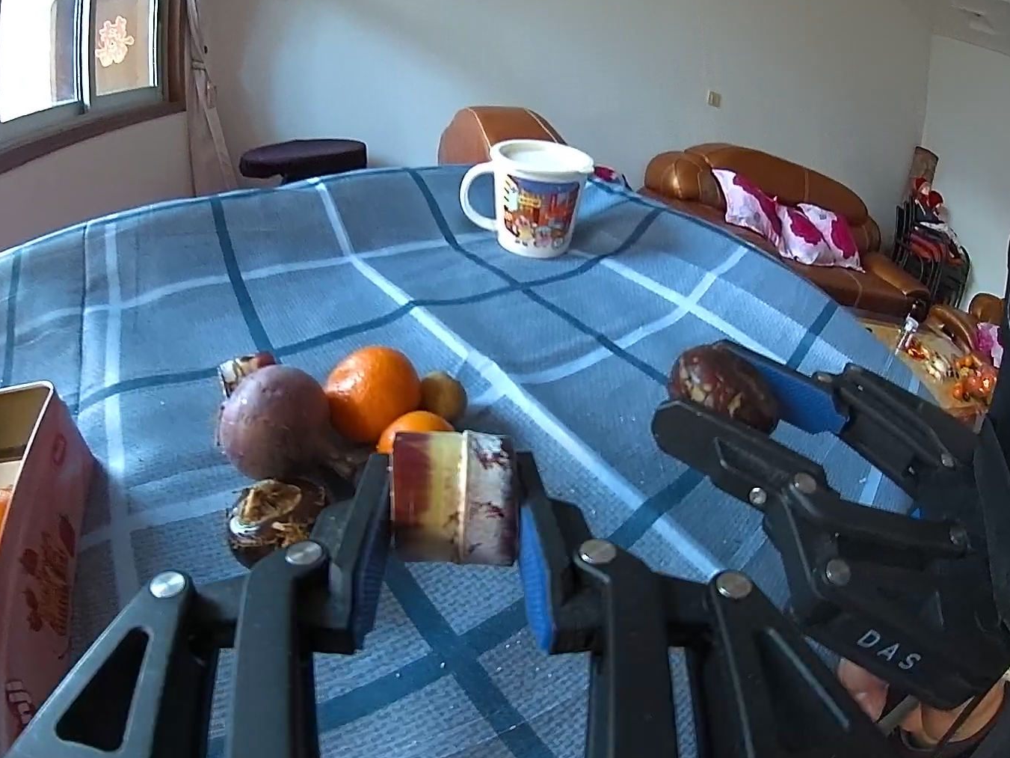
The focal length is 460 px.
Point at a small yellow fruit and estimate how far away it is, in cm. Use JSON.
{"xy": [445, 396], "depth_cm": 21.5}
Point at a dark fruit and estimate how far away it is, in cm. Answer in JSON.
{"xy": [711, 376], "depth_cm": 11.6}
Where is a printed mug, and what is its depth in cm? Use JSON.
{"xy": [537, 176], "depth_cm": 37.0}
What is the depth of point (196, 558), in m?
0.146
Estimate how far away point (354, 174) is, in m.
0.430
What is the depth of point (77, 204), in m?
1.129
